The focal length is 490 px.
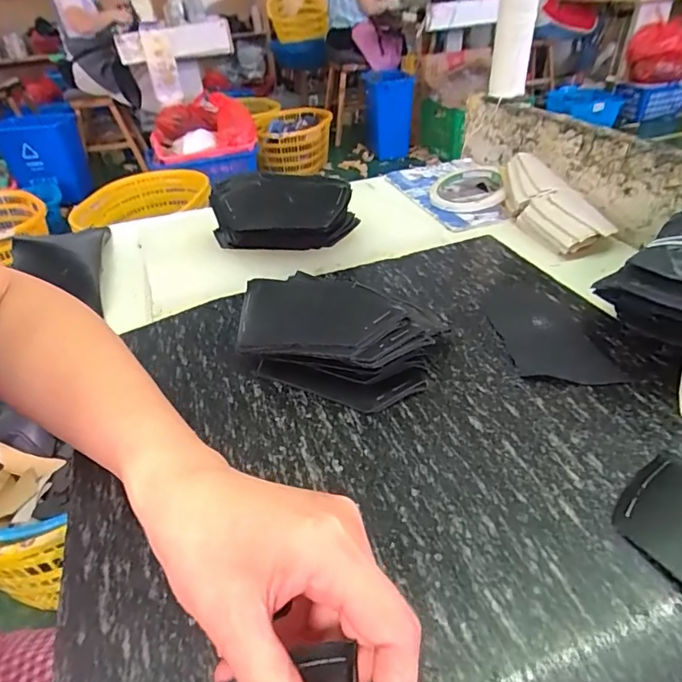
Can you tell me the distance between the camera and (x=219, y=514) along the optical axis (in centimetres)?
18.6

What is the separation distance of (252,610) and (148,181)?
8.081 feet

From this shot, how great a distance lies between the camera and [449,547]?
24.1cm

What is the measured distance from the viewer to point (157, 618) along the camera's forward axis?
0.732ft

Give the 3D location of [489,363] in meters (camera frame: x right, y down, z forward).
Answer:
(0.107, 0.016, 0.350)

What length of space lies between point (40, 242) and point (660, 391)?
0.57 m

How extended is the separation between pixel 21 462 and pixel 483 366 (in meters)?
1.07

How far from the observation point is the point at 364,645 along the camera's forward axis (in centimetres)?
17.9

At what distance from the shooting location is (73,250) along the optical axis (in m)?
0.53

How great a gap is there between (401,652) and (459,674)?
0.182 feet

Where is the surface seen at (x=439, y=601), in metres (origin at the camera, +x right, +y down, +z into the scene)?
(0.045, 0.119, 0.221)

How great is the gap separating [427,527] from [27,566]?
0.88 metres

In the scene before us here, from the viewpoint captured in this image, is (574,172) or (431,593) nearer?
(431,593)

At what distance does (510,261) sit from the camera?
47.0 centimetres

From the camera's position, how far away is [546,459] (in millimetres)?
279

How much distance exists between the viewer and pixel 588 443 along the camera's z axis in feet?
0.94

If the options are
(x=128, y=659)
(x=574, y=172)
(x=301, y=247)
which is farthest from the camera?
(x=574, y=172)

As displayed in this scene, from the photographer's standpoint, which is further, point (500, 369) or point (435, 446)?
point (500, 369)

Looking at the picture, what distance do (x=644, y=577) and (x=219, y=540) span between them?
193 mm

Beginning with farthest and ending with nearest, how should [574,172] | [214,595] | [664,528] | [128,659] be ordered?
1. [574,172]
2. [664,528]
3. [128,659]
4. [214,595]

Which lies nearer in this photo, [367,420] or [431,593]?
[431,593]

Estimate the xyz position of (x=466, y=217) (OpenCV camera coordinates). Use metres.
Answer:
(0.152, -0.150, 0.590)

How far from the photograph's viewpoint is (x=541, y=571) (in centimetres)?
22.9
